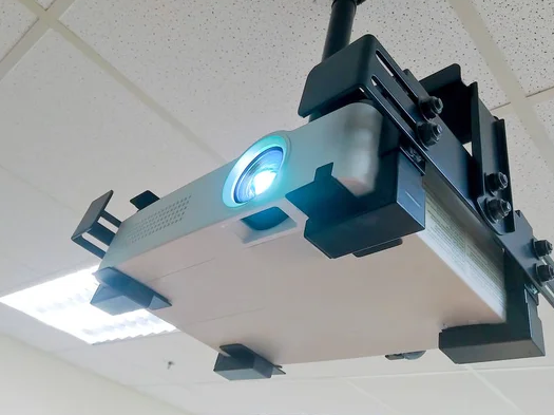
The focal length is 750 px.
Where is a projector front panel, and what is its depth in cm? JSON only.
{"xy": [295, 171], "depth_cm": 63.6}
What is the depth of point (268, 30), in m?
0.978
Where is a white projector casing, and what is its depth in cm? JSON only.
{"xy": [300, 275], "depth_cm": 70.9}
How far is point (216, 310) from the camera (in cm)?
80.4
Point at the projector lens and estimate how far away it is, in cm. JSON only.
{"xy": [259, 174], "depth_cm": 69.6}
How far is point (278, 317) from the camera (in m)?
0.781
